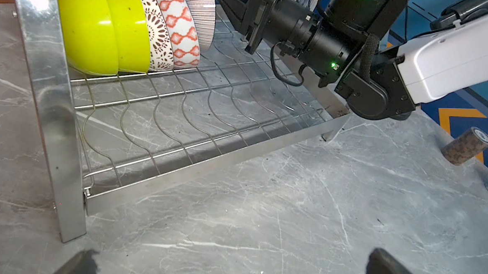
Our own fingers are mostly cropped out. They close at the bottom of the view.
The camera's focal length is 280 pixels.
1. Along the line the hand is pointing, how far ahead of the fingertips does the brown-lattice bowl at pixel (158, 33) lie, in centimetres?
Roughly 27.1 cm.
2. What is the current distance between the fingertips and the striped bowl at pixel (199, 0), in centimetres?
I'd put it at 33.1 cm.
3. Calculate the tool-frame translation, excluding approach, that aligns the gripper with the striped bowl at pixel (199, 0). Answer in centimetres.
You'd move 4.5 cm to the left and 3.8 cm up.
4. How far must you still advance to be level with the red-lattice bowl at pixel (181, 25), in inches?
About 11.5 in, forward only.
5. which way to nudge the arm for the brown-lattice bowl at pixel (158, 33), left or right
Left, judging by the image.
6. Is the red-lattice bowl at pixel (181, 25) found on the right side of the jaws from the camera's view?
no
